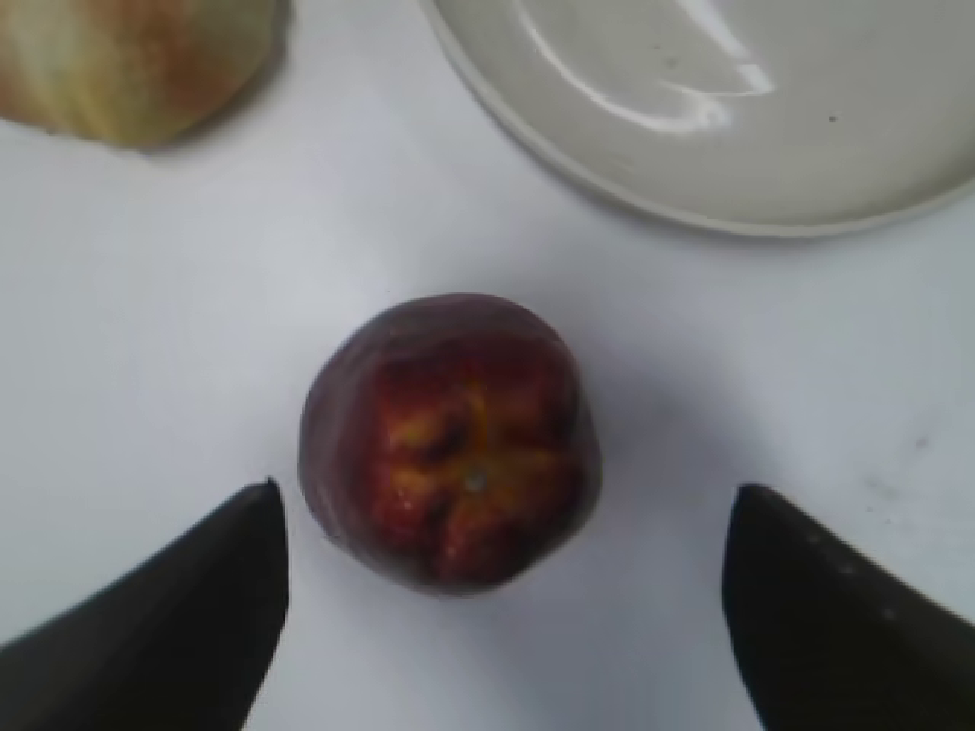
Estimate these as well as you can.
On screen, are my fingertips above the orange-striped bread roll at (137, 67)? No.
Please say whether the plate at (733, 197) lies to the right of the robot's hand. Yes.
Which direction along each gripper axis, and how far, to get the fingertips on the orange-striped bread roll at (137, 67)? 7.8 cm left, 6.9 cm up, 7.2 cm forward.
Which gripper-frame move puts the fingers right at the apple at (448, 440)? 0.9 cm left, 0.8 cm up, 1.7 cm forward.
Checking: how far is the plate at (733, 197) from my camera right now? About 20.1 cm.
